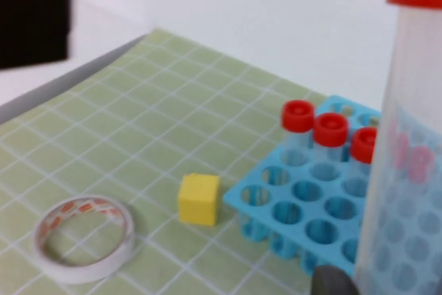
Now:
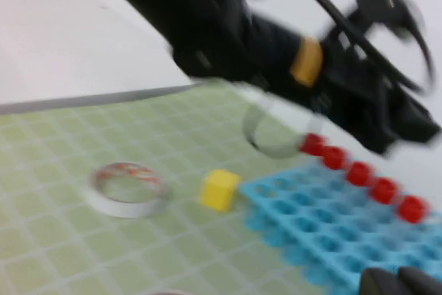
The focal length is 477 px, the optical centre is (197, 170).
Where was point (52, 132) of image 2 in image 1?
out of view
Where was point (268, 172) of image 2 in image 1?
[250, 144]
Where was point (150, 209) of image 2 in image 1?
[121, 258]
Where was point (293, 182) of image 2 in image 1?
[287, 167]
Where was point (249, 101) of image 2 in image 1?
[202, 46]
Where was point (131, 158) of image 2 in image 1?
[80, 183]
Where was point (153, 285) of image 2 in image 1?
out of view
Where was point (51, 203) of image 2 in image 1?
out of view
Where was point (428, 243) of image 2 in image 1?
out of view
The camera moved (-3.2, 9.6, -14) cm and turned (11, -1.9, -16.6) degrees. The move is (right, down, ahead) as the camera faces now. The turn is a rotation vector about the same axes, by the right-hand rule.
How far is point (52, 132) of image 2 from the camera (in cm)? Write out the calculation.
In image 1: out of view, so can't triangulate
Depth by eye ≈ 67.3 cm
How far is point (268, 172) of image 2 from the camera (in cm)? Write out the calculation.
In image 1: (250, 144)
Lens distortion: small
Corrected for the turn = (250, 144) rotated by (-11, 1.9, 16.6) degrees = (259, 254)
Shift in y = 254 - 172 = 82 px
Pixels from centre = 254 - 170 = 84 px
Depth = (focal length × move down - pixels from centre × move ahead) / shift = (477 × 9.6 - 84 × (-14)) / 82 = (4579.2 - (-1176)) / 82 = 5755.2 / 82 = 70.2 cm
